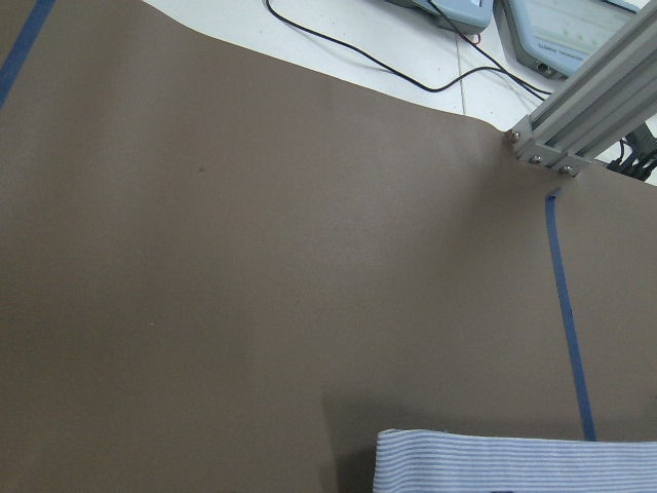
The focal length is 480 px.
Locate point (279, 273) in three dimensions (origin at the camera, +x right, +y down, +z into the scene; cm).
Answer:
(-3.0, 1.5, 28.8)

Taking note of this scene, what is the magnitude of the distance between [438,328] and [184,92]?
0.755ft

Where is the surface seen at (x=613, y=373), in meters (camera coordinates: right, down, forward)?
(0.207, 0.090, 0.347)

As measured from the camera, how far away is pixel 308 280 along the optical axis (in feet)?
0.96

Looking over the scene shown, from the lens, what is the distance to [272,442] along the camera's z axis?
24.6cm

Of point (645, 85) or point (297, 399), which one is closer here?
point (297, 399)

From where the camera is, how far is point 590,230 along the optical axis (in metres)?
0.41

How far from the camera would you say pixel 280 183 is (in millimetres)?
316

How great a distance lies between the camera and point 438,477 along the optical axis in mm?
247

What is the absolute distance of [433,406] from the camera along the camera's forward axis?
28.6cm

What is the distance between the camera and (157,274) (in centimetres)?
26.2

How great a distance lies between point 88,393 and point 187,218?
0.354ft

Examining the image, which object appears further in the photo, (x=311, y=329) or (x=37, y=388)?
(x=311, y=329)

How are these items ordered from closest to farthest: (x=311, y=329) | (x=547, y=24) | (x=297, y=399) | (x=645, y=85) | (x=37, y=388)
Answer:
(x=37, y=388), (x=297, y=399), (x=311, y=329), (x=645, y=85), (x=547, y=24)

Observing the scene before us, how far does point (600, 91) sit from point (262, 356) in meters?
0.30

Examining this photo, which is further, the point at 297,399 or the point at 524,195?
the point at 524,195

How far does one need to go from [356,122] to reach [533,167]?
16.4 centimetres

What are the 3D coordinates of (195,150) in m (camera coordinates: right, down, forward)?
(-0.085, -0.063, 0.304)

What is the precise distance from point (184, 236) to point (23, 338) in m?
0.09

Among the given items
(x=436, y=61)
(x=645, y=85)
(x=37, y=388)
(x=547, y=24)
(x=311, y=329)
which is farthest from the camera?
(x=547, y=24)

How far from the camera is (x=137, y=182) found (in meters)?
0.28

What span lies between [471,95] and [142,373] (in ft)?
1.75

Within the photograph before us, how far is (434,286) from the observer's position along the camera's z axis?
1.063ft
